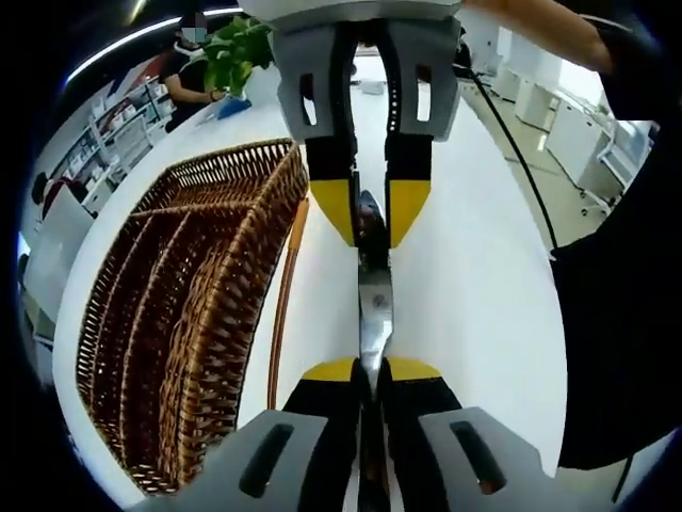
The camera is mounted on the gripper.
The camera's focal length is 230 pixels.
> How far from pixel [385, 259] is the shiny metal utensil located at [370, 309] (metres)? Tell me briefly.
Just about 0.031 m.
> Say the depth of the white round table located at [468, 277]. Use metres. Tell me briefly.
Estimated at 0.158 m.
> Pixel [460, 169] and the brown woven wicker basket located at [176, 309]: distance (metres)? Answer in a sentence.
They're about 0.327 m apart.
> which of pixel [315, 261] and pixel [385, 259] does the camera see from farther away
Tell me briefly.
Looks like pixel [315, 261].
